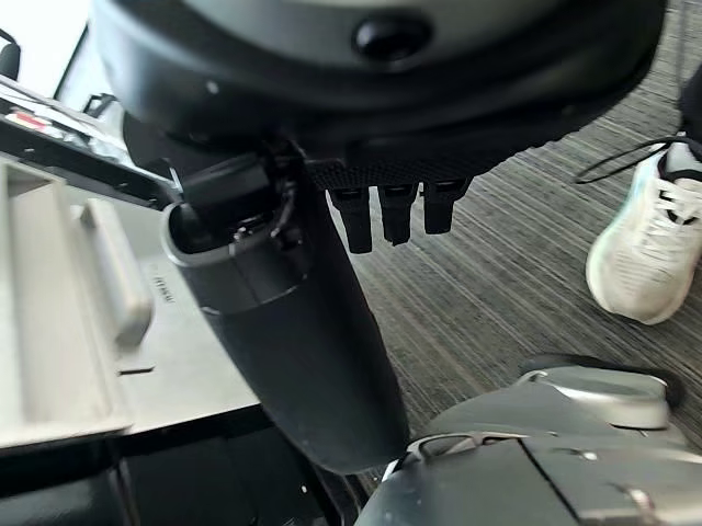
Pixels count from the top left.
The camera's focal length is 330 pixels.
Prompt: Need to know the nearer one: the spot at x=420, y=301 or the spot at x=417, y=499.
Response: The spot at x=417, y=499

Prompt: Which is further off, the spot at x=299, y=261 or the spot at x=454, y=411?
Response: The spot at x=454, y=411

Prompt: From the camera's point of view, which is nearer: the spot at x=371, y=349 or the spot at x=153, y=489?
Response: The spot at x=371, y=349

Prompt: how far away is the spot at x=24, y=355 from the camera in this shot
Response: 19.5 cm

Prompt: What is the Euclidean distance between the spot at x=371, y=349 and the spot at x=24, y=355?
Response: 23.0 cm

